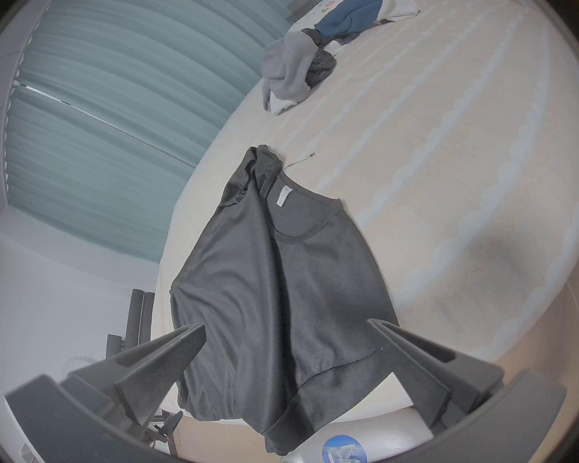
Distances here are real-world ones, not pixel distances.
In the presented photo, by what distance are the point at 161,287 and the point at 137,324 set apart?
62.78 inches

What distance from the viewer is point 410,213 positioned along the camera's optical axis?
0.129 meters

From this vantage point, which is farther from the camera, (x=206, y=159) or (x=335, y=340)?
(x=206, y=159)

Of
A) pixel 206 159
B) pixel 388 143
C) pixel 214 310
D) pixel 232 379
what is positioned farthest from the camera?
pixel 206 159

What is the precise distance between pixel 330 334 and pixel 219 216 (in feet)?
1.188

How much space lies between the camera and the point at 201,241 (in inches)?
17.33

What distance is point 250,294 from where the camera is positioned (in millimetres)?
229

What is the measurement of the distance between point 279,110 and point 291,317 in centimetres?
43.5

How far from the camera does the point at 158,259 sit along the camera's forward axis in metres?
2.111

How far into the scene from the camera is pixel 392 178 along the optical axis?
0.149 metres

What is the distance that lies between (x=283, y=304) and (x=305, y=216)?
0.106 m

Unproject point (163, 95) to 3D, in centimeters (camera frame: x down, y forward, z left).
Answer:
(-109.5, 96.1, 98.2)

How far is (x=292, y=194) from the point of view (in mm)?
242

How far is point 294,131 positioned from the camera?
308mm

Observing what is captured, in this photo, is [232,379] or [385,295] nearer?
[385,295]

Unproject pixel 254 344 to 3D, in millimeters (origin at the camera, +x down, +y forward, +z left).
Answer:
(140, 190, 42)

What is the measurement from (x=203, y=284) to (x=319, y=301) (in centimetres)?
29.2

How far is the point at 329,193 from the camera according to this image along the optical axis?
0.198 meters

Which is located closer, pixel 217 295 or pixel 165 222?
pixel 217 295

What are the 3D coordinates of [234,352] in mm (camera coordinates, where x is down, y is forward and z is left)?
(170, 206, 76)

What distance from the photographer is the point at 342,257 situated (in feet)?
0.518

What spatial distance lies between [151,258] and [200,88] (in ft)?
7.287

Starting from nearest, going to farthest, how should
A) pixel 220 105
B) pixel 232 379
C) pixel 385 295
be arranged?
pixel 385 295
pixel 232 379
pixel 220 105
